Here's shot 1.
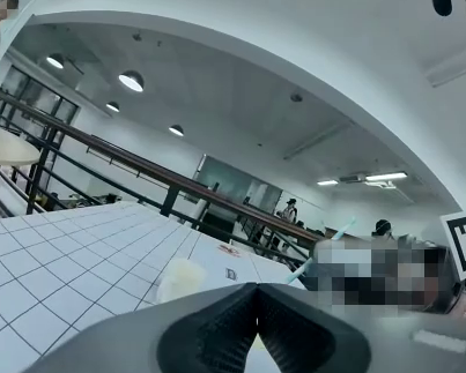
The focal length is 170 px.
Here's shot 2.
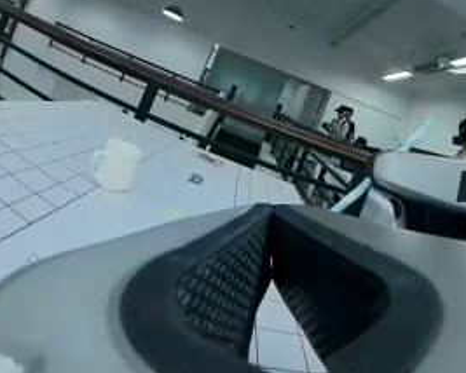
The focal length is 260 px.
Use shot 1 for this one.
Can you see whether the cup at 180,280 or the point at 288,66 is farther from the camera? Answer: point at 288,66
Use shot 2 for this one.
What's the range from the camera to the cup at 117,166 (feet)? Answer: 1.8
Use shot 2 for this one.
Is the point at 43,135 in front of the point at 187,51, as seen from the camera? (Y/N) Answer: Y.
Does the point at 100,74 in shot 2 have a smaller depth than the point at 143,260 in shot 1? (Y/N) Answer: N.
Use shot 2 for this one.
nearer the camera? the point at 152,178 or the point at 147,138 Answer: point at 152,178
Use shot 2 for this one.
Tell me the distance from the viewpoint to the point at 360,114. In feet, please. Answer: 17.1
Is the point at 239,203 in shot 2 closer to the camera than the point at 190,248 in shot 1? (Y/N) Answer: N.
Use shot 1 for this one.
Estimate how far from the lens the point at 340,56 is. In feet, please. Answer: 4.1
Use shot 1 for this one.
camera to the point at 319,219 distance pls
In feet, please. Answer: 17.9
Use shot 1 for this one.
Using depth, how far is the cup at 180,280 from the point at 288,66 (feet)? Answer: 5.1
